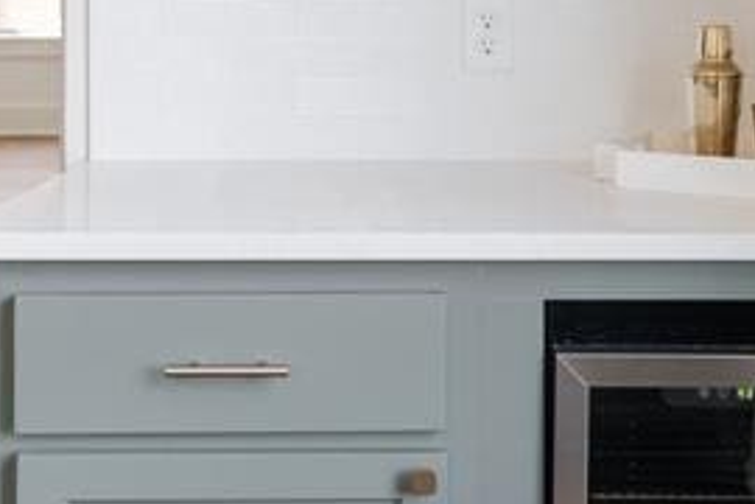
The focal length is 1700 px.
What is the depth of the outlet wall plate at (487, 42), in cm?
255.3
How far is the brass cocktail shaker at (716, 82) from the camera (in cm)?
233.2
